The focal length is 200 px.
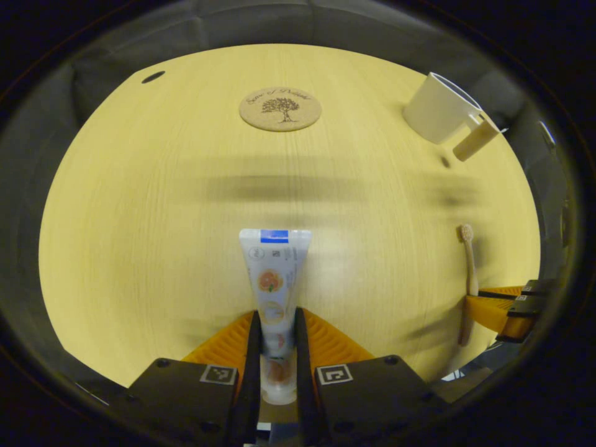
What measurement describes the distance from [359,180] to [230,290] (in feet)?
0.510

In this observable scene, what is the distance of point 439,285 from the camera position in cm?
16.1

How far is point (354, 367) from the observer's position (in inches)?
2.45

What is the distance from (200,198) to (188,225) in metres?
0.028

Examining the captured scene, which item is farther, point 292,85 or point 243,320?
point 292,85

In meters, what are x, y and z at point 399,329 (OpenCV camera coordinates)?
(0.099, 0.111, 0.144)

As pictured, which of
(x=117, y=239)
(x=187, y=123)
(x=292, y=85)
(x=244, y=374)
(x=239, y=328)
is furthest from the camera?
(x=292, y=85)

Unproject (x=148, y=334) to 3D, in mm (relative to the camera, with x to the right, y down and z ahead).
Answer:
(-131, 114, 113)

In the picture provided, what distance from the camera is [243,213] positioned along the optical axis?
0.507ft

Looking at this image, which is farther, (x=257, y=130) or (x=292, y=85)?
(x=292, y=85)

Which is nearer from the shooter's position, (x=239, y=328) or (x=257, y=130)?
(x=239, y=328)

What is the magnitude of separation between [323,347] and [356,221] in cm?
11.4

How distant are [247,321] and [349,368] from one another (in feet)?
0.264

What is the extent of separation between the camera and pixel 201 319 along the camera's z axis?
127mm

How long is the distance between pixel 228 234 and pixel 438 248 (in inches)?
8.10

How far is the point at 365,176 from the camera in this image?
180 millimetres

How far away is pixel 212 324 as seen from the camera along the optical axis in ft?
0.417

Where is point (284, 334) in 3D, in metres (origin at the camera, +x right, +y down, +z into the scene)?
(-0.007, 0.079, 0.106)

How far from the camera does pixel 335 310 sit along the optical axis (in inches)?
5.62

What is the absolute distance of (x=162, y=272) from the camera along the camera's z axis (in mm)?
133

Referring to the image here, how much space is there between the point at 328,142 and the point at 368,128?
0.067 meters

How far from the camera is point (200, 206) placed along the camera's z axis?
15.2 centimetres

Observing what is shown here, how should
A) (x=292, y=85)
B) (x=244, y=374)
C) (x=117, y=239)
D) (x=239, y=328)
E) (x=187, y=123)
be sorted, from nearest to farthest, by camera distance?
(x=244, y=374), (x=239, y=328), (x=117, y=239), (x=187, y=123), (x=292, y=85)
